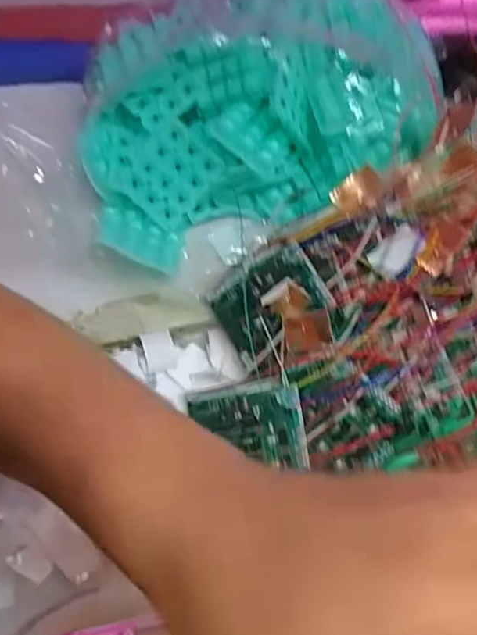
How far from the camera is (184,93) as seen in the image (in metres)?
0.40

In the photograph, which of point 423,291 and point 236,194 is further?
point 236,194

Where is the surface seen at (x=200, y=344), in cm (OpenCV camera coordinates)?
(-2.7, 1.9, 40.1)

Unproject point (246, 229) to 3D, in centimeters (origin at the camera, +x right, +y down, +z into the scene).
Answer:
(0.6, -6.4, 41.7)

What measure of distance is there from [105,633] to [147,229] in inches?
9.71

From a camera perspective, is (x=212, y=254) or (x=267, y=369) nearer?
(x=267, y=369)

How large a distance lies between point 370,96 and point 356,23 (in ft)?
0.21

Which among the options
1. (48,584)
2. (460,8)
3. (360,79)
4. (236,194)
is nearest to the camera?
(48,584)

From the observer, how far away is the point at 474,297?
332 mm

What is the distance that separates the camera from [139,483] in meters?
0.16

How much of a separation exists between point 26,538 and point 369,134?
0.33 meters

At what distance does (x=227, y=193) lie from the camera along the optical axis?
0.40 meters

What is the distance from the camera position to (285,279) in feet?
1.19

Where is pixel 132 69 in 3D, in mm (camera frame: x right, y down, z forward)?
(-70, -162, 383)

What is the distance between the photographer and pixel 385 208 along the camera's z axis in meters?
0.34

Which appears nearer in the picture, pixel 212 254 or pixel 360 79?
pixel 360 79

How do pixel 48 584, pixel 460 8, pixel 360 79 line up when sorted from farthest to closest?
pixel 460 8, pixel 360 79, pixel 48 584

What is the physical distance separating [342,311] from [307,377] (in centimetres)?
4.7

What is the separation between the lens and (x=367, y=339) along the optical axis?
349 millimetres

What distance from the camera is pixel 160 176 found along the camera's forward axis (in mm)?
390

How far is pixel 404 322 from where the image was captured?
1.133 ft

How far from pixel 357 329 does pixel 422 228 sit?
70mm

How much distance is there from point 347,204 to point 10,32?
352 millimetres
